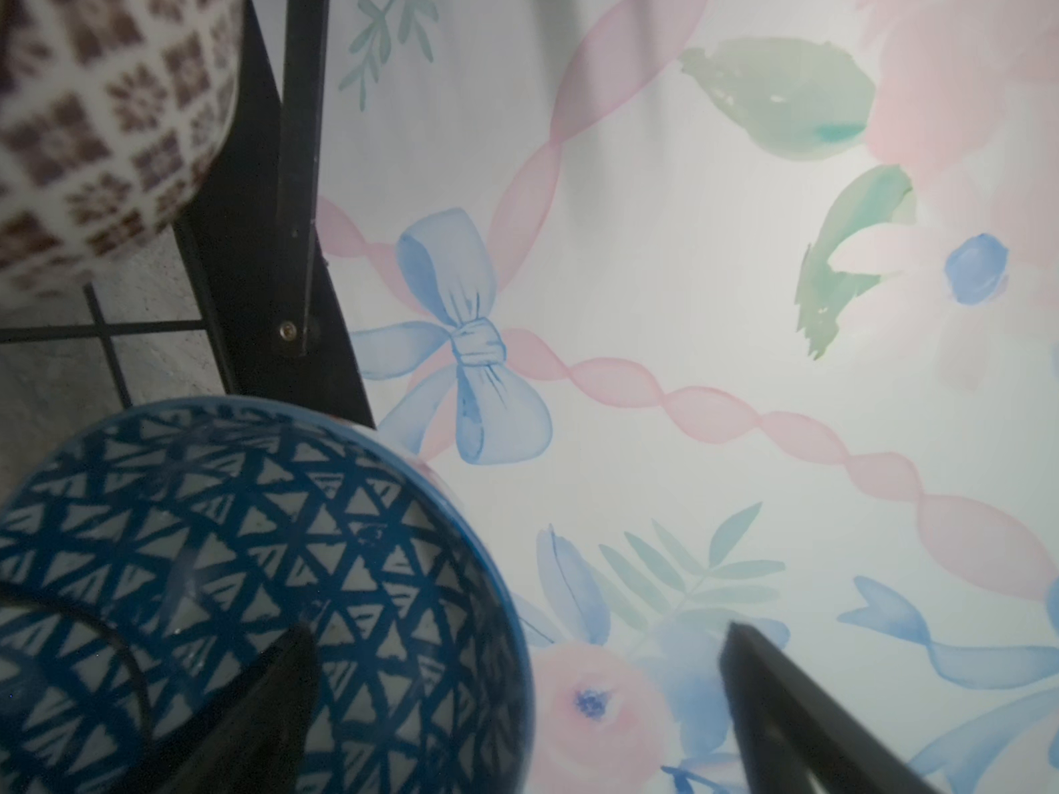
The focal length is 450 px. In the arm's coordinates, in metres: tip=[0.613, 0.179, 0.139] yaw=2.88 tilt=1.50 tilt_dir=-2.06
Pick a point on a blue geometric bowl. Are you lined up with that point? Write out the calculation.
Blue geometric bowl: pixel (227, 583)
Going straight down, the gripper lands at: (489, 653)
Gap right in the image ≈ 0.000 m
Gap up in the image ≈ 0.029 m
Image right, in the arm's axes = (cos(yaw), sin(yaw)) = (cos(2.88), sin(2.88)) = (-0.966, 0.259)
Image up, in the arm's axes = (-sin(yaw), cos(yaw)) = (-0.259, -0.966)
Move = gap right × image right + gap up × image up = 0.000 × (-0.966, 0.259) + 0.029 × (-0.259, -0.966) = (-0.008, -0.028) m
Goal = tip + move = (0.613, 0.179) + (-0.008, -0.028) = (0.605, 0.151) m
Distance to move = √((-0.008)² + (-0.028)²) = 0.029 m
Lined up (within 0.02 m)? 0.029 ≥ 0.02, so no
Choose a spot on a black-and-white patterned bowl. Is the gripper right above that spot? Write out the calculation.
Black-and-white patterned bowl: pixel (53, 131)
Going straight down, the gripper lands at: (489, 653)
Gap right in the image ≈ -0.099 m
Gap up in the image ≈ 0.014 m
Image right, in the arm's axes = (cos(yaw), sin(yaw)) = (cos(2.88), sin(2.88)) = (-0.966, 0.259)
Image up, in the arm's axes = (-sin(yaw), cos(yaw)) = (-0.259, -0.966)
Move = gap right × image right + gap up × image up = -0.099 × (-0.966, 0.259) + 0.014 × (-0.259, -0.966) = (0.092, -0.039) m
Goal = tip + move = (0.613, 0.179) + (0.092, -0.039) = (0.705, 0.140) m
Distance to move = √(0.092² + (-0.039)²) = 0.100 m
Lined up (within 0.02 m)? 0.100 ≥ 0.02, so no
